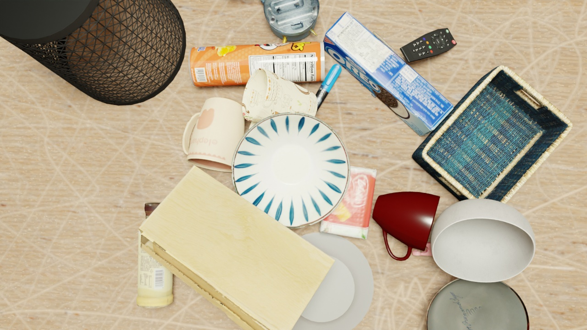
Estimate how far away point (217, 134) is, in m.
0.632
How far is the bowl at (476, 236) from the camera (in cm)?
60.0
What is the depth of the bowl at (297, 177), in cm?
65.7
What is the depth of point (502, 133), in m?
0.619
